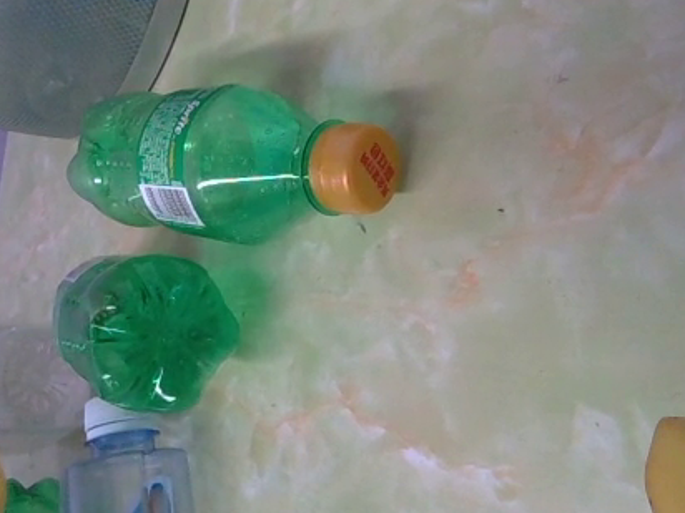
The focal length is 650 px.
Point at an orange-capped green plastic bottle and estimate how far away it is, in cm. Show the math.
Position in the image: (230, 163)
Endpoints: (222, 240), (248, 88)
Apparent size = sqrt((248 - 222)^2 + (240 - 88)^2) = 154 px
True size ≈ 5.7 cm
Depth = focal length * true size / apparent size = 650 * 5.7 / 154 = 24.1 cm
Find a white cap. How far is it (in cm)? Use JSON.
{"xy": [103, 419], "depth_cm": 29.0}
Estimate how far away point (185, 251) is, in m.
0.33
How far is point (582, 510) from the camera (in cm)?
16.2
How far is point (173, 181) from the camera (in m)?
0.23
